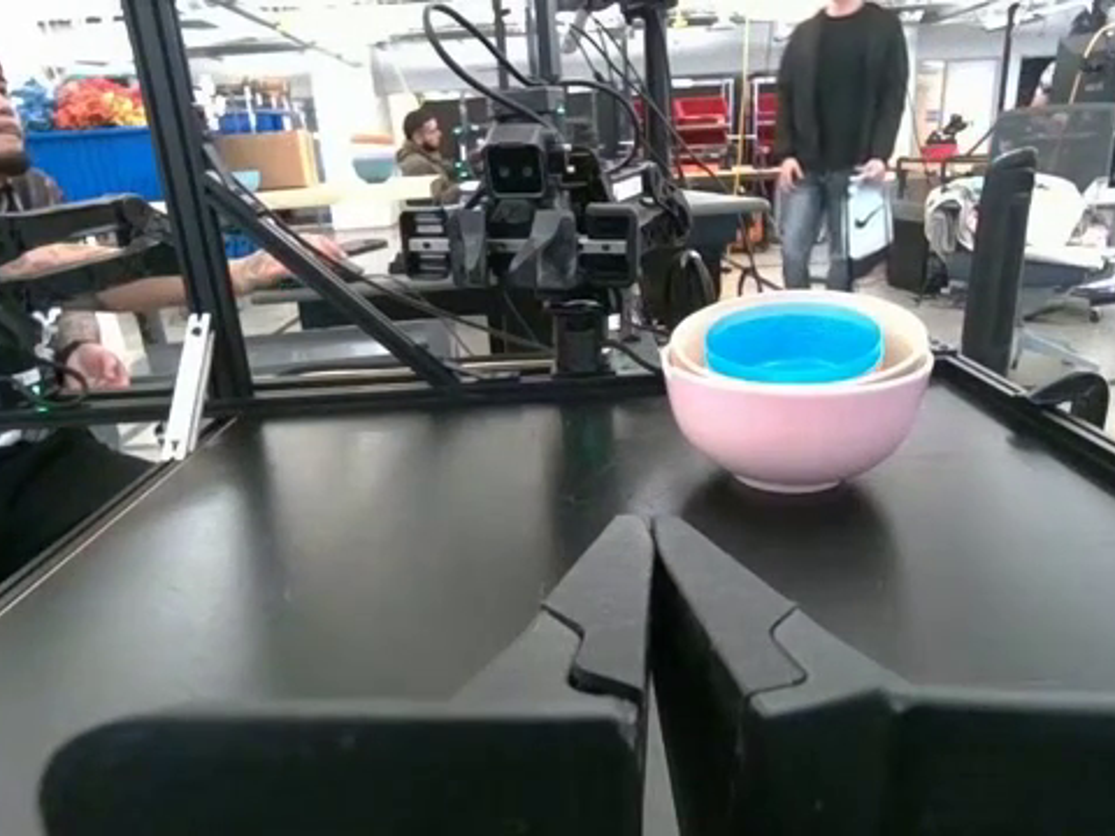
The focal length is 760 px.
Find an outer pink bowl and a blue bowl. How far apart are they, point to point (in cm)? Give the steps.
Outer pink bowl: at (793, 419), depth ≈ 45.7 cm
Blue bowl: at (793, 347), depth ≈ 58.8 cm
Gap in the image plane ≈ 6.9 cm
Depth gap = 58.8 - 45.7 = 13.1 cm
Total distance = sqrt(gap in the image plane^2 + depth gap^2) = sqrt(6.9^2 + 13.1^2) = 14.8 cm
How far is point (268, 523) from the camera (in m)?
0.526
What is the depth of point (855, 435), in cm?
46.2
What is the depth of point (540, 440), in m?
0.636
